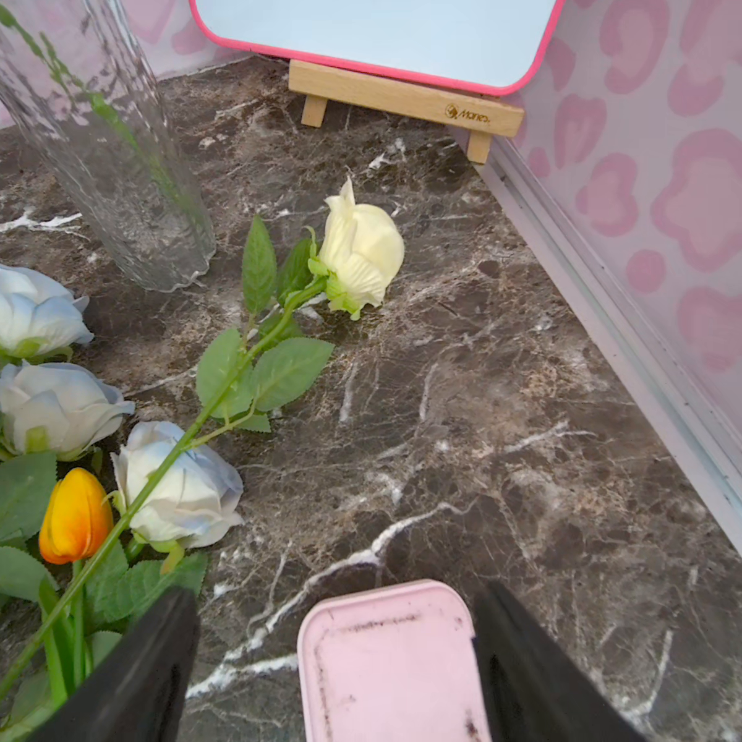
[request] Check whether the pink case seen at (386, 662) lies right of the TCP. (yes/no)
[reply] yes
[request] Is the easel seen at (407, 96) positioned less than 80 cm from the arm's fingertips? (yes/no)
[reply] yes
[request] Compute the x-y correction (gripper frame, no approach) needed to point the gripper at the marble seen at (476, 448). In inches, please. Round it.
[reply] Move 4 in to the right and 3 in down.
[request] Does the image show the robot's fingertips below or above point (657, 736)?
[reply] In the image, the robot's fingertips are above point (657, 736).
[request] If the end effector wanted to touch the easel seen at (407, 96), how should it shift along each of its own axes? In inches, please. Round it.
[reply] The fingertips will meet the easel seen at (407, 96) after a gripper-frame move of 2 in to the right, 5 in up and 13 in forward.
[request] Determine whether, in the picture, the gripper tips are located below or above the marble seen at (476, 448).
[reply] In the picture, the gripper tips are below the marble seen at (476, 448).
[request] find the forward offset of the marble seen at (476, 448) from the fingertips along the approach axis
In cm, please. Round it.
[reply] 16 cm along the approach axis.
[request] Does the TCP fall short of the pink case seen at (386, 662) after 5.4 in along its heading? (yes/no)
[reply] no
